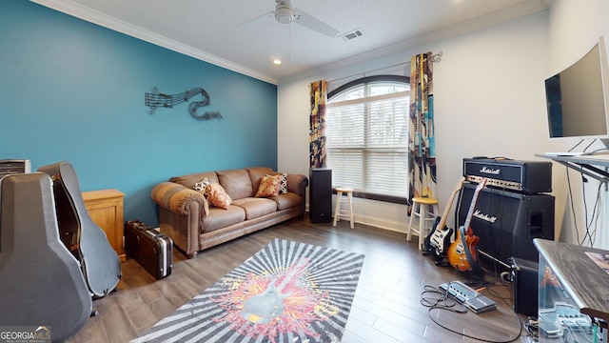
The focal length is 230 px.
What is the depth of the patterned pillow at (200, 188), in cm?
316.4
